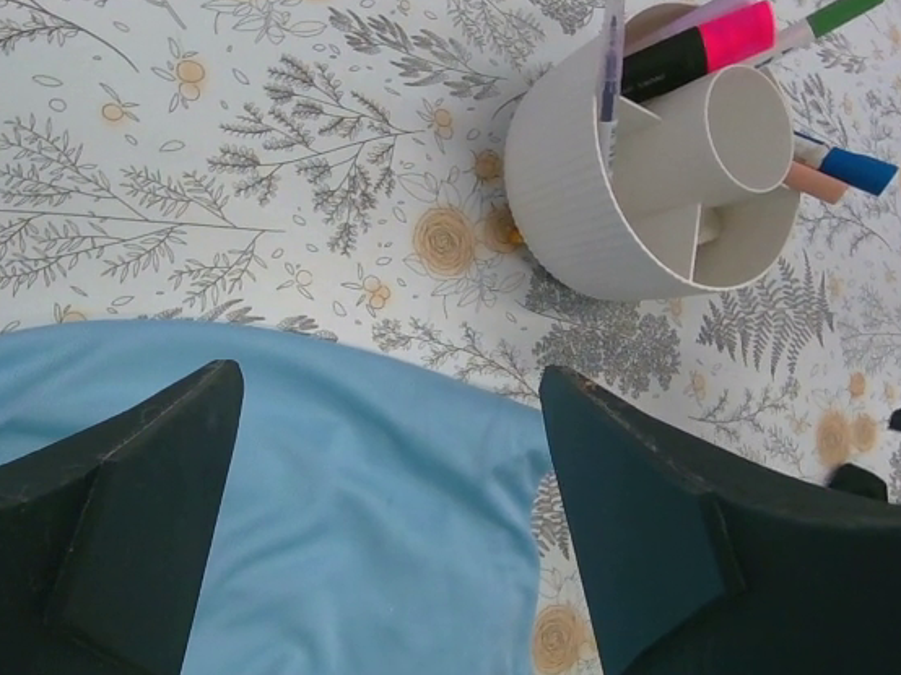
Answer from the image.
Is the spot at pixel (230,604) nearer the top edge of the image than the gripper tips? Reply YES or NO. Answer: NO
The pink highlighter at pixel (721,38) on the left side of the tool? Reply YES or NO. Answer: NO
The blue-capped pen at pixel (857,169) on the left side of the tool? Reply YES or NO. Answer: NO
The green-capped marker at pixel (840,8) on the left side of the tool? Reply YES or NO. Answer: NO
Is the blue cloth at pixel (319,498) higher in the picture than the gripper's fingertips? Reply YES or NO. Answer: NO
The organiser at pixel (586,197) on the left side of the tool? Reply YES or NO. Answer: NO
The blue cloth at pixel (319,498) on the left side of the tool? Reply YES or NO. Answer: YES
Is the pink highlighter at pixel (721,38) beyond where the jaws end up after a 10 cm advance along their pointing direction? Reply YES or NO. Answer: YES
